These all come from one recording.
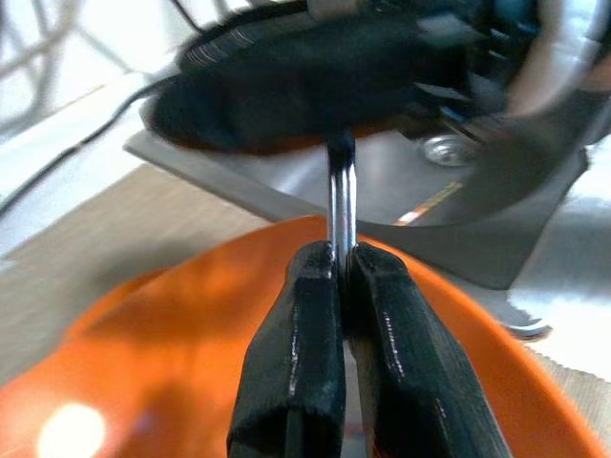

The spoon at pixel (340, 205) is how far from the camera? 3.9 in
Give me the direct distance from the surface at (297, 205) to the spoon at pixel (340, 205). 7.8 in
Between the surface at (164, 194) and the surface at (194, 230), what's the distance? 2.6 in
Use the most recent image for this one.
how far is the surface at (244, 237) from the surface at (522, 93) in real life 5.1 in
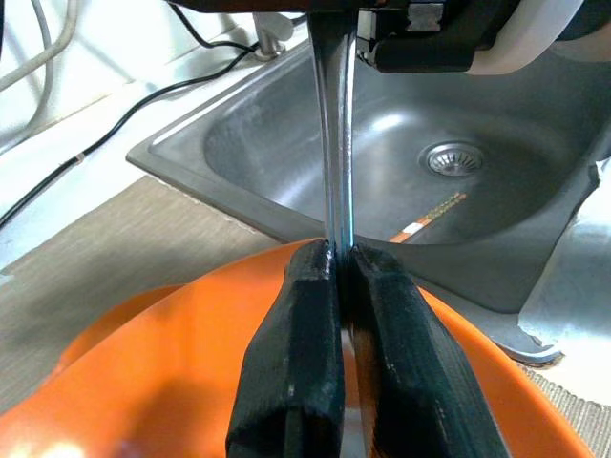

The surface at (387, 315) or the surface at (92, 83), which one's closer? the surface at (387, 315)
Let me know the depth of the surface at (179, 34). 19.4 in
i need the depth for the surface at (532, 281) 8.7 in
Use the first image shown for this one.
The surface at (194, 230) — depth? 11.8 in
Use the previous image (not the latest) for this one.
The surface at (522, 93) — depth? 4.3 in
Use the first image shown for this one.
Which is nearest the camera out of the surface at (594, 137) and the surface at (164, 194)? the surface at (594, 137)
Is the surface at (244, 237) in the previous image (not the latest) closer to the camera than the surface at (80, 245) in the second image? yes
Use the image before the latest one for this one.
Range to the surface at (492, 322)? 5.4 in
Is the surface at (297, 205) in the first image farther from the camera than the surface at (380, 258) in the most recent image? yes
